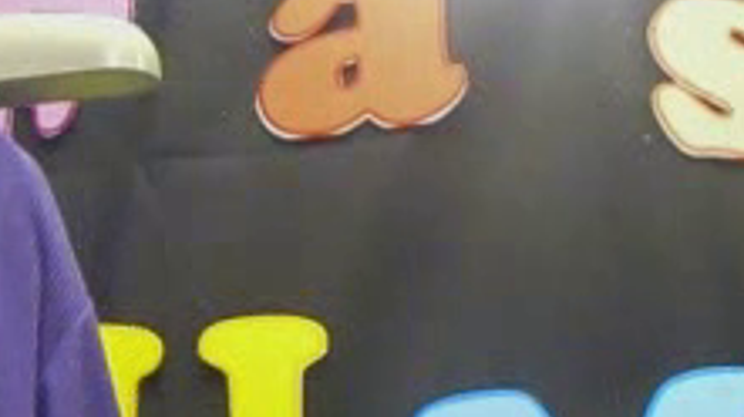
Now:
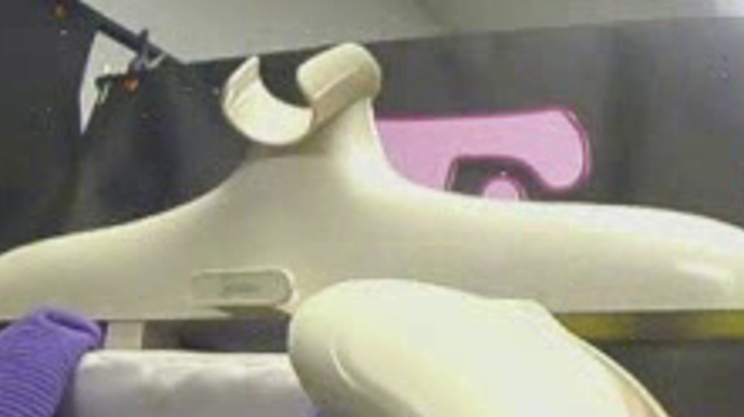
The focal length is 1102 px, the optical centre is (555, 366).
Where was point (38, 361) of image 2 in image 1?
out of view
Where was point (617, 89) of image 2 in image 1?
out of view
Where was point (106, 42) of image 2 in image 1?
out of view
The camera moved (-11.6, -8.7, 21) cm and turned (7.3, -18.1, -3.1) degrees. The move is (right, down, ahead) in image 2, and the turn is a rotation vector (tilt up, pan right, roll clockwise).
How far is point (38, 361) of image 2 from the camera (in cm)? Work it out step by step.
In image 1: out of view, so can't triangulate
Estimated depth ≈ 39.4 cm
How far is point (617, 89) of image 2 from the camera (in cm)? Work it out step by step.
In image 1: out of view, so can't triangulate
Estimated depth ≈ 109.2 cm
